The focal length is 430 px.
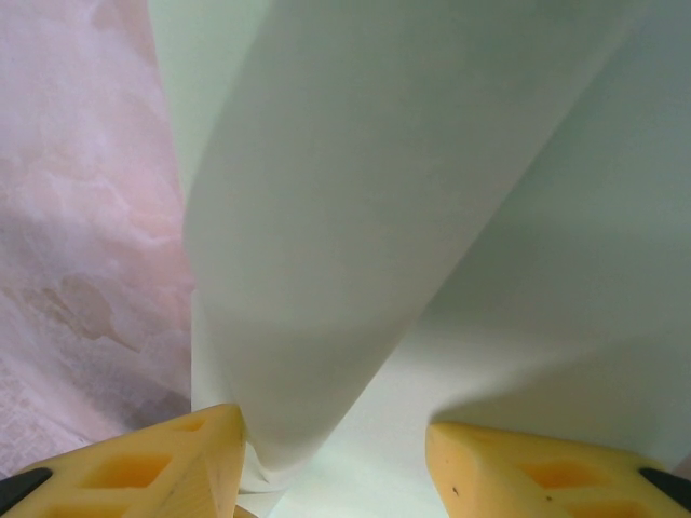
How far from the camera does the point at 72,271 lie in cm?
12.2

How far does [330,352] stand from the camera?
78 mm

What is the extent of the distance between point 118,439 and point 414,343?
5.4 cm

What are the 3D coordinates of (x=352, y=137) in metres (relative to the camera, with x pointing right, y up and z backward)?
(0.001, 0.016, -0.055)

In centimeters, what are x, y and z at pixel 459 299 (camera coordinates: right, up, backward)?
(1.6, -0.5, -6.1)

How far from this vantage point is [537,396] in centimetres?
6.6

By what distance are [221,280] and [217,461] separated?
33mm

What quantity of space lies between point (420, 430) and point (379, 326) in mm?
26

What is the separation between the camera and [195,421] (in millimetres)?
81

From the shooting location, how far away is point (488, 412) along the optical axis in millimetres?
72

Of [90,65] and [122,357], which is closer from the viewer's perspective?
[90,65]

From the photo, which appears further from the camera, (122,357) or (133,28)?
(122,357)

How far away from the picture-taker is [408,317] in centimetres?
6.7

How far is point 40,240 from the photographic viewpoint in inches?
4.76

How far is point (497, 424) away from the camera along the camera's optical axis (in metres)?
0.074

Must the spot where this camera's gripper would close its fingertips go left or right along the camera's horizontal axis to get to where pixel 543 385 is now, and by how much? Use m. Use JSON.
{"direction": "right", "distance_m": 0.030}

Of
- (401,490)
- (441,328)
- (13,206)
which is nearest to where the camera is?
(441,328)

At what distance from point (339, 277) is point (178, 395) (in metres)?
0.090

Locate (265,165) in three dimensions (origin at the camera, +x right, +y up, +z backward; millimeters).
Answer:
(-12, 15, -64)

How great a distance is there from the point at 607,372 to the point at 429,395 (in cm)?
2.9

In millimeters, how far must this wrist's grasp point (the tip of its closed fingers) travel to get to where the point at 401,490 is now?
21

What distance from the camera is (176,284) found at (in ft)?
0.324

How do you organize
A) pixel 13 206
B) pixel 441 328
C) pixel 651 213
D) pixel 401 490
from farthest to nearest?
1. pixel 13 206
2. pixel 401 490
3. pixel 441 328
4. pixel 651 213

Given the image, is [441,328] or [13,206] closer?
[441,328]

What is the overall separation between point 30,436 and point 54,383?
13.6cm

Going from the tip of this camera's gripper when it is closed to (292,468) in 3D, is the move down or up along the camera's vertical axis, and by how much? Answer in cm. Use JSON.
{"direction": "down", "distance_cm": 1.8}

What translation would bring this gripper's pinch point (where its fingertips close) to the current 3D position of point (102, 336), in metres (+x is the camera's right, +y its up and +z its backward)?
(-0.079, 0.012, -0.043)
